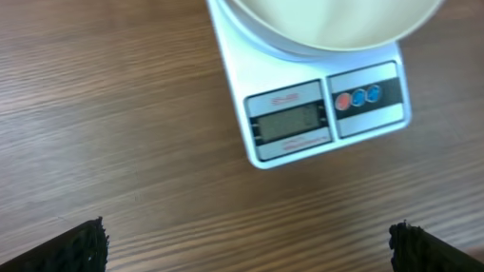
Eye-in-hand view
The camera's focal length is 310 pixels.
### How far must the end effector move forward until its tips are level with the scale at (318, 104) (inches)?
6.8 in.

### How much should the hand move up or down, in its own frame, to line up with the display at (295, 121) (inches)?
Down 1.4 in.

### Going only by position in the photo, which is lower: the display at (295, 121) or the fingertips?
The fingertips.

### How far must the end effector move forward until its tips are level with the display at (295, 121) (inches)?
6.4 in.

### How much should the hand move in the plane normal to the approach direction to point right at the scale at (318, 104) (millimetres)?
Right 52 mm, down 22 mm.

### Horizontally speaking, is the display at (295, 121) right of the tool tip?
Yes.

